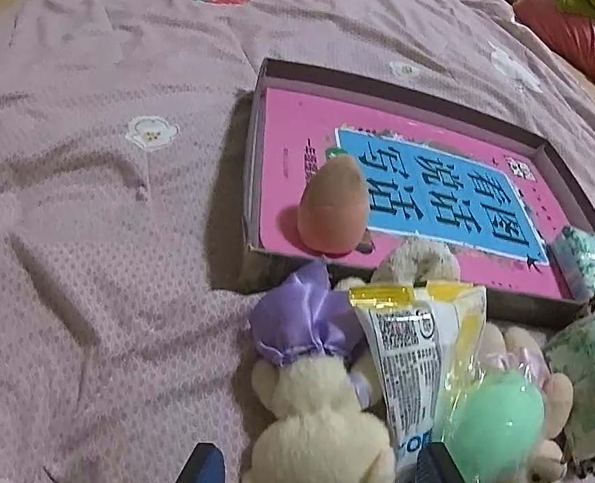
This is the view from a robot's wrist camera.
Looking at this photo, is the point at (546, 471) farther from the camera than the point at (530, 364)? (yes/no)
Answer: no
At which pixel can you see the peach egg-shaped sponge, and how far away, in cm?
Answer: (332, 203), 22 centimeters
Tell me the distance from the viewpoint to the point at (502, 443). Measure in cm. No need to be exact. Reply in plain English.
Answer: Looks like 14 centimeters.
